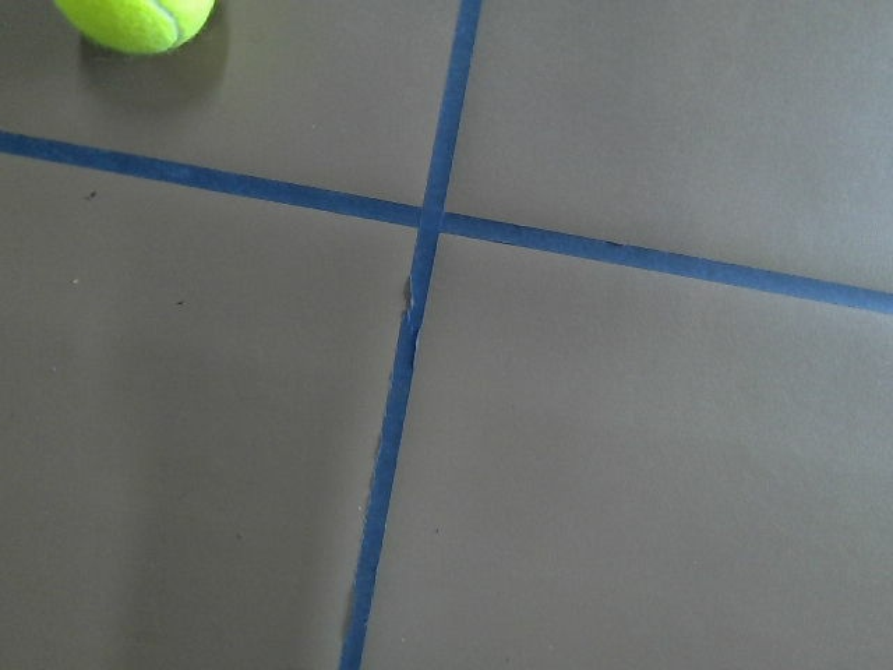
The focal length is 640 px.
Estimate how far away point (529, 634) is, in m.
0.32
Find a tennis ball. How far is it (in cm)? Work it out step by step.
Pixel: (131, 27)
Edge pixels: (76, 27), (201, 27)
Apparent size = 201 - 76 = 125 px
Physical size ≈ 5.0 cm
Distance = focal length · physical size / apparent size = 640 · 5.0 / 125 = 25.6 cm
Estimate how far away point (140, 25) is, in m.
0.26
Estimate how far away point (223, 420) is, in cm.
30.9
